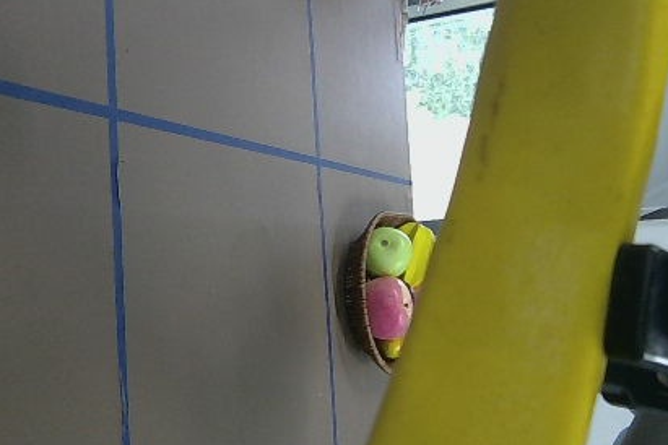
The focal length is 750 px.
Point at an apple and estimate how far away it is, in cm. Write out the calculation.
Location: (389, 250)
Edges: (389, 228), (389, 275)
Apparent size = 275 - 228 = 47 px
Physical size ~ 6.7 cm
Distance from the camera = focal length * physical size / apparent size = 750 * 6.7 / 47 = 106.9 cm
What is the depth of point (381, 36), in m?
1.256
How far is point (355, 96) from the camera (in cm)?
112.2
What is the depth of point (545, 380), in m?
0.139
